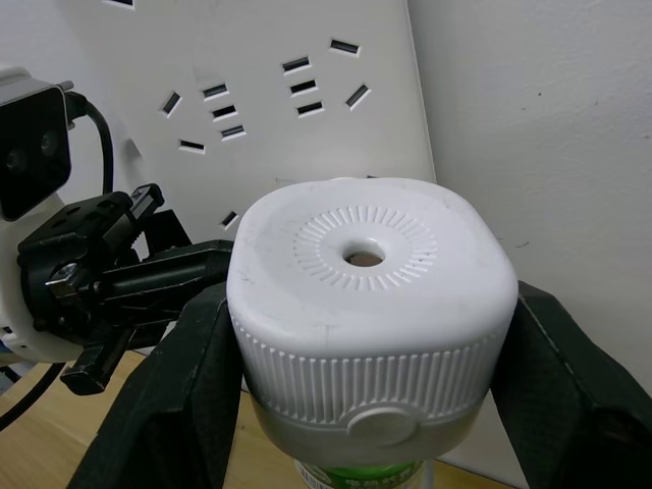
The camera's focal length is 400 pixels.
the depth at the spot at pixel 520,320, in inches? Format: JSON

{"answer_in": 3.0}

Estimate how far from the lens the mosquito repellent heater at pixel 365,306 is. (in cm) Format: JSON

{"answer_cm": 6.7}

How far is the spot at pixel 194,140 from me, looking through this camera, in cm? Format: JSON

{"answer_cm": 13.2}

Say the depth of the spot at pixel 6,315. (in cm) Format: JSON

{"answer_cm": 12.7}

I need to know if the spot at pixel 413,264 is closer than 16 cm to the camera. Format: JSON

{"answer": true}

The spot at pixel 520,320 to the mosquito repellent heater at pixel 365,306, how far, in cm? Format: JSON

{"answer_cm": 3.3}

